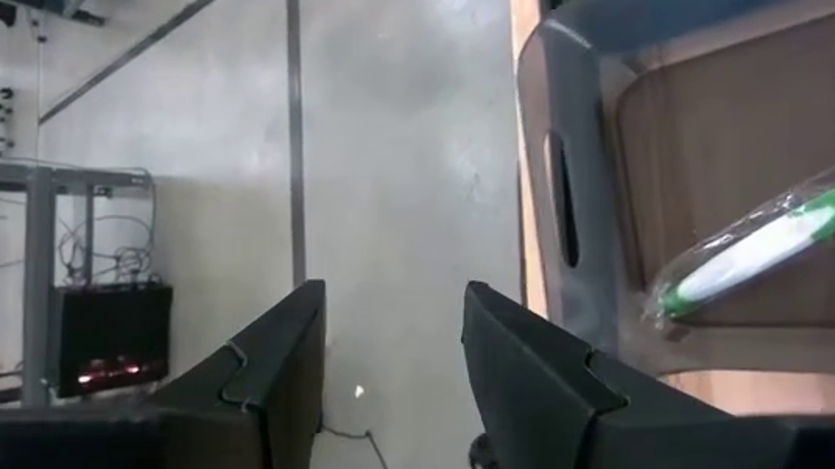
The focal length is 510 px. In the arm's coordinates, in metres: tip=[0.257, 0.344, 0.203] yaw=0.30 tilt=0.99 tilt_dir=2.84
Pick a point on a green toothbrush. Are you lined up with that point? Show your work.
Green toothbrush: at (746, 253)
Where the gripper would land if it went straight down: (701, 299)
Offset right in the image ≈ 0.020 m
Offset up in the image ≈ 0.019 m
Image right, in the arm's axes = (cos(yaw), sin(yaw)) = (cos(0.30), sin(0.30)) = (0.955, 0.296)
Image up, in the arm's axes = (-sin(yaw), cos(yaw)) = (-0.296, 0.955)
Move = offset right × image right + offset up × image up = 0.020 × (0.955, 0.296) + 0.019 × (-0.296, 0.955) = (0.013, 0.024) m
Target = tip + move = (0.257, 0.344) + (0.013, 0.024) = (0.270, 0.368) m
Length of the move = √(0.013² + 0.024²) = 0.027 m
Lined up (within 0.02 m)? 0.027 ≥ 0.02, so no
